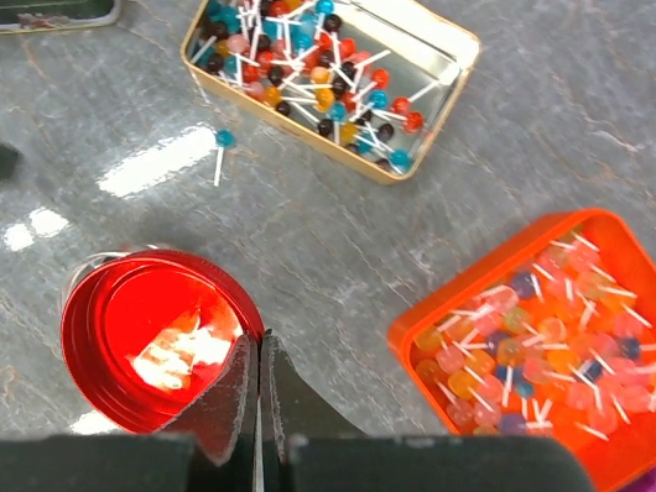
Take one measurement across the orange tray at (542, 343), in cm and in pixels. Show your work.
Actual span ≈ 19.6 cm
Opposite edges: (487, 256), (641, 476)
Apparent span = √((641 − 487)² + (476 − 256)²) = 269 px
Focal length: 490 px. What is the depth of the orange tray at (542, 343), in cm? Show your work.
Depth = focal length × actual span / apparent span = 490 × 19.6 / 269 = 35.7 cm
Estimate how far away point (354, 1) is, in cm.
38.0
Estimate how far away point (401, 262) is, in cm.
40.3
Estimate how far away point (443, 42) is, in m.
0.366
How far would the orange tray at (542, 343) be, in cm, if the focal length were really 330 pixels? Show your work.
Depth = focal length × actual span / apparent span = 330 × 19.6 / 269 = 24.0 cm
